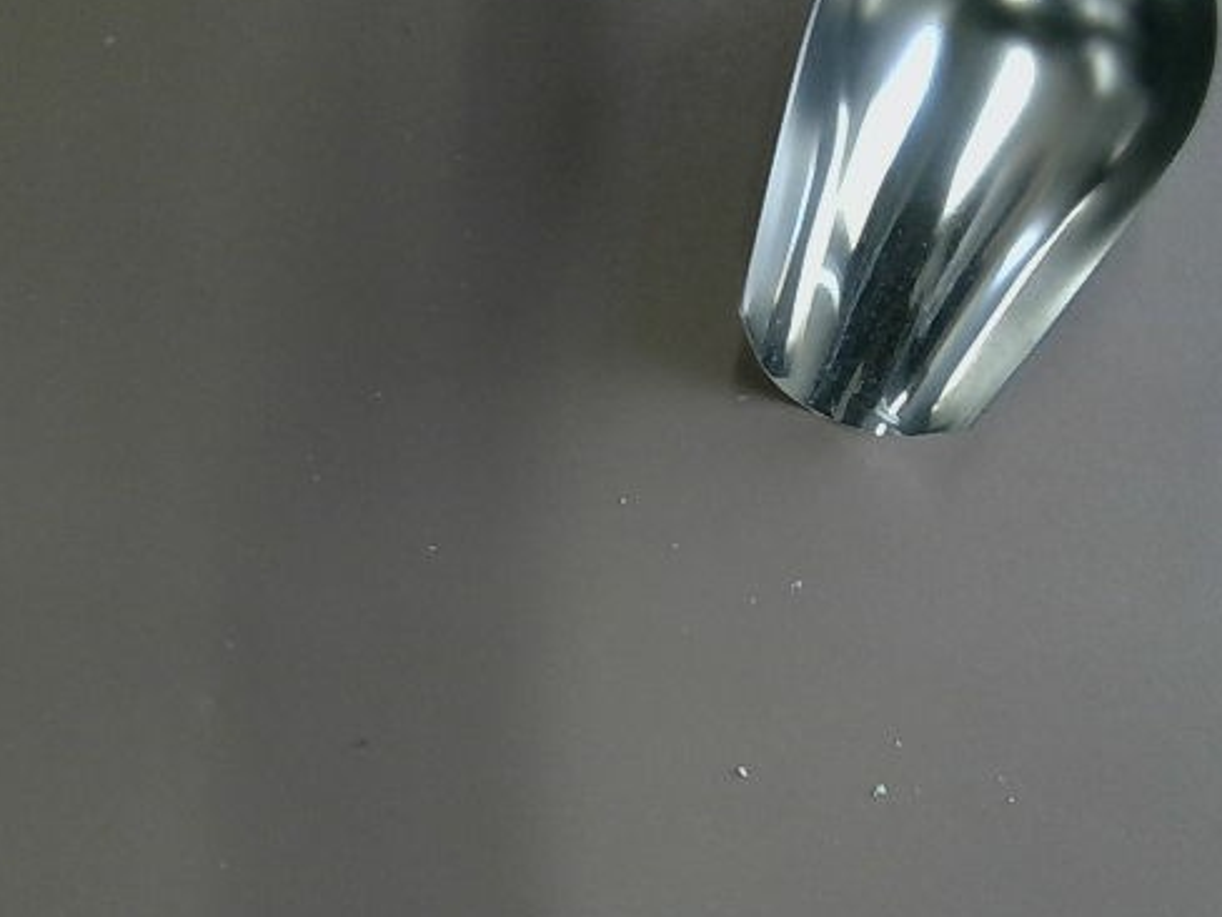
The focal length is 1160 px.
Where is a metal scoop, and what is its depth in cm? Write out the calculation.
Location: (995, 93)
Opposite edges: (785, 123), (1133, 210)
Apparent size = √((1133 − 785)² + (210 − 123)²) = 359 px
True size ≈ 8.9 cm
Distance = focal length × true size ÷ apparent size = 1160 × 8.9 ÷ 359 = 28.8 cm
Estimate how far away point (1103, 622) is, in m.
0.327
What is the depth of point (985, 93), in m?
0.289
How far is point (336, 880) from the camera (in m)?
0.323
